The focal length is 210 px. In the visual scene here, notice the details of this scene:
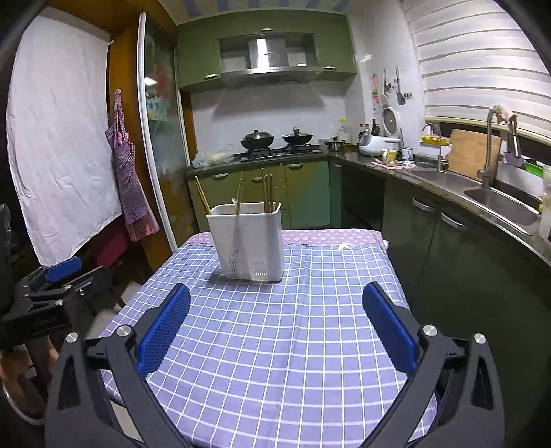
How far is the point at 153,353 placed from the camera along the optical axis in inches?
2.68

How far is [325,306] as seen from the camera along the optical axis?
36.3cm

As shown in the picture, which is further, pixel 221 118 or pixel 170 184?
pixel 221 118

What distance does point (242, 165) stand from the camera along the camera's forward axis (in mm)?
1767

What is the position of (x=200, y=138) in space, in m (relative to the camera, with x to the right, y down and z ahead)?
(-0.815, -0.987, 2.115)

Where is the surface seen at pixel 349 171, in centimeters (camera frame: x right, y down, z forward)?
(54.2, -40.6, 142.4)

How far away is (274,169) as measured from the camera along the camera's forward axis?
1.814m

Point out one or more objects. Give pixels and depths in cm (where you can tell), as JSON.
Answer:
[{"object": "white holder", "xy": [249, 244], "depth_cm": 41.5}, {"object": "chopsticks", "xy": [265, 192]}]

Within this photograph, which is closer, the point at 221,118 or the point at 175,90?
the point at 175,90

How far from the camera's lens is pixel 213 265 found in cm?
53.0

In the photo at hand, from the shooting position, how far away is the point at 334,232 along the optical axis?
0.619 meters

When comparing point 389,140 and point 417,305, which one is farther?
point 389,140

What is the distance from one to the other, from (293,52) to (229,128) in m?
1.200

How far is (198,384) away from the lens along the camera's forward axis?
0.770 feet

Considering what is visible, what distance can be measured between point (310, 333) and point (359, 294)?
0.131 metres

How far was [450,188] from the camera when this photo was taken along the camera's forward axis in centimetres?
64.6

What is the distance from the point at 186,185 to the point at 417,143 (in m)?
1.995

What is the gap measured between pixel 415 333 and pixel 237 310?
358 millimetres
